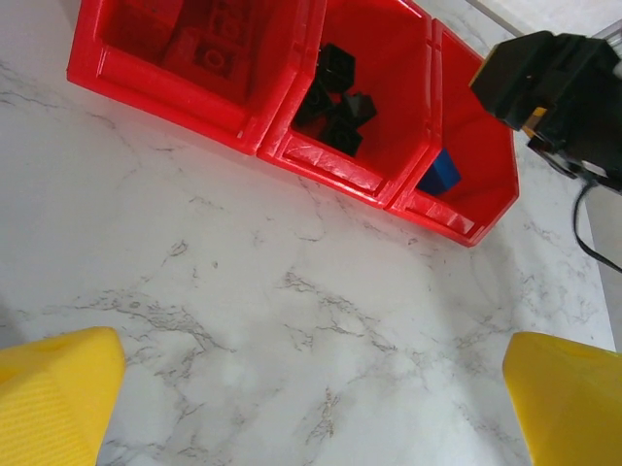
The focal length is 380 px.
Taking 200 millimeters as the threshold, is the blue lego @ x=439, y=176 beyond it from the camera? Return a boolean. true
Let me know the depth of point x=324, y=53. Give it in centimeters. 33.7 centimeters
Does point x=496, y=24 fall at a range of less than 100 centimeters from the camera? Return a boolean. true
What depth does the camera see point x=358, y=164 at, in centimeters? 29.6 centimeters
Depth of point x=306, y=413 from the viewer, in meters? 0.275 meters
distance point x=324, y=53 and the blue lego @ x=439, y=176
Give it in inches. 6.2 inches
